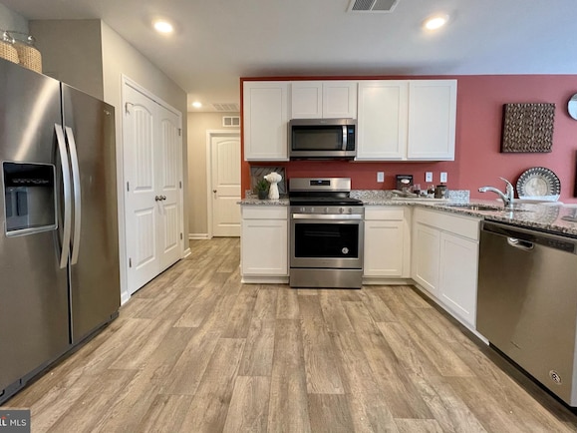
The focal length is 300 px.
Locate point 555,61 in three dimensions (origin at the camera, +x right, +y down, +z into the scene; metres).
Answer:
(2.84, -1.65, 3.32)

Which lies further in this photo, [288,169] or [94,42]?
[288,169]

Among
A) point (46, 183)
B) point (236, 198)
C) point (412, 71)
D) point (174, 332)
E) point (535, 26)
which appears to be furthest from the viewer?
point (236, 198)

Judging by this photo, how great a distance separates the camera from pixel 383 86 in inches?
134

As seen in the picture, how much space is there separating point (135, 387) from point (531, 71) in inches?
193

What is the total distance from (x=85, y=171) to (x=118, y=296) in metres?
1.01

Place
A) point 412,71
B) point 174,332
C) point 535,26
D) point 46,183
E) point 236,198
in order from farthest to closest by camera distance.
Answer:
point 236,198
point 412,71
point 535,26
point 174,332
point 46,183

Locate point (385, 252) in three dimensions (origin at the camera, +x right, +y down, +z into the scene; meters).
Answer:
(1.03, 0.39, 3.26)

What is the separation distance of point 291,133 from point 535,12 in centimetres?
221

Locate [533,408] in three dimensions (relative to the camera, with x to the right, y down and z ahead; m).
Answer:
(1.18, 0.93, 1.50)

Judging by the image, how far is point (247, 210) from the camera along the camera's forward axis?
3189mm

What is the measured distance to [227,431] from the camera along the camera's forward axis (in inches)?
51.2

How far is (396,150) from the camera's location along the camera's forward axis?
138 inches

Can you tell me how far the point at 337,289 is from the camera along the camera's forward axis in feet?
10.4

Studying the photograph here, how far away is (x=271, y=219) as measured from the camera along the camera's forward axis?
3.21 meters

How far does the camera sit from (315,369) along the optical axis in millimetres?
1755

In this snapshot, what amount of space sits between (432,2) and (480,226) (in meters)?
1.66

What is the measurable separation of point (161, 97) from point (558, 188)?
4.86 metres

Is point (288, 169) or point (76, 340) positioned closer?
point (76, 340)

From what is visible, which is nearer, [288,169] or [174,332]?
[174,332]

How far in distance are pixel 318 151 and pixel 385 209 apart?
37.8 inches

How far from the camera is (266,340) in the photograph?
2084 mm

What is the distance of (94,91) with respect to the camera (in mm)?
2403
